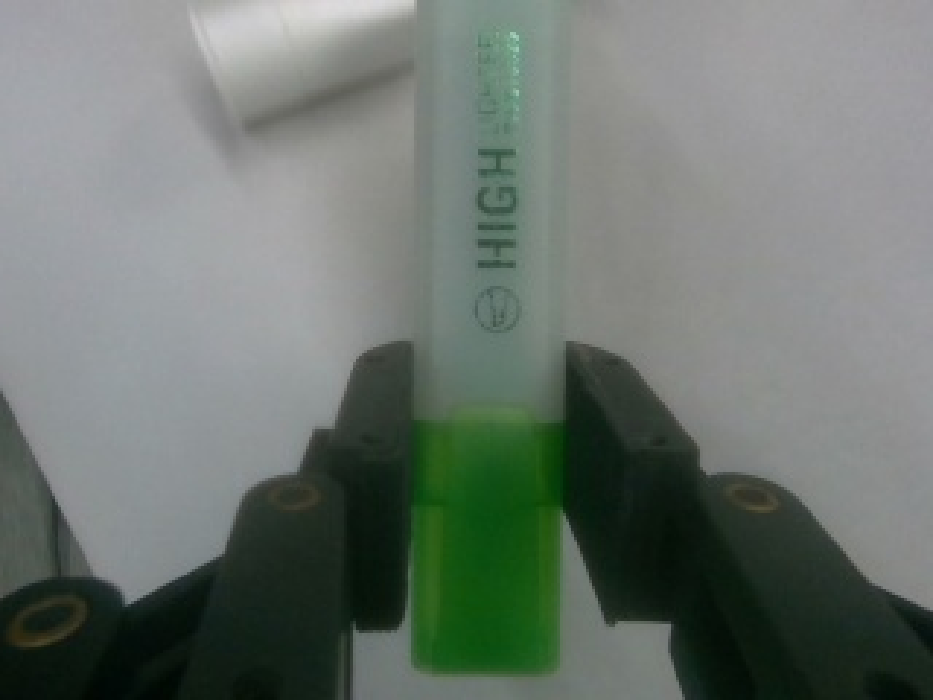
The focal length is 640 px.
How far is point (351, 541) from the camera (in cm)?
7.1
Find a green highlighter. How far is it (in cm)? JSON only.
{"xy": [494, 42], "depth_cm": 8.1}
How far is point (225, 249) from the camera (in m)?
0.15
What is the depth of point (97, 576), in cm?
13.7
